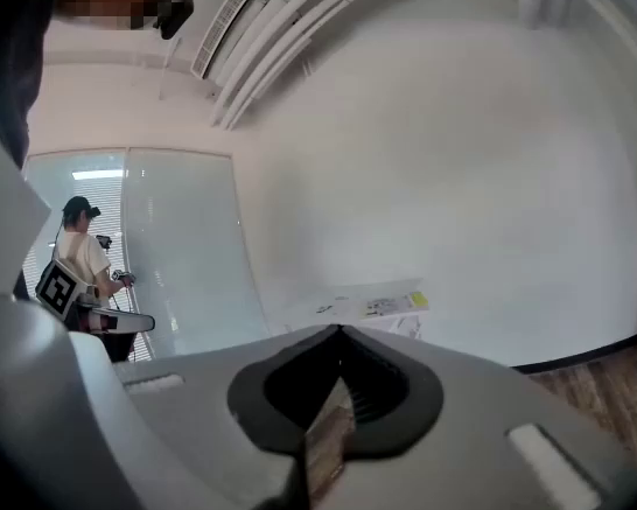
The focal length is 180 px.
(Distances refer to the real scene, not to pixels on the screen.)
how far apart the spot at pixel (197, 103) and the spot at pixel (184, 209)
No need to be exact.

1.4 metres

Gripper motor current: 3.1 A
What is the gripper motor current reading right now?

3.1 A

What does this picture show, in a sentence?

It shows a white-walled room seen over a grey device with a black-rimmed opening, with a person in a cap holding equipment by glassy panels on the left.

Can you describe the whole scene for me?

A wide-angle view shows a room with plain white walls, pipes and a vent near the ceiling, and a patch of wood-look floor on the right. On the left, a person in a dark cap and light top holds some equipment in front of, or reflected in, a glassy panel. A grey device with a black-rimmed opening fills the foreground, and some printed sheets lie on a white surface beyond it.

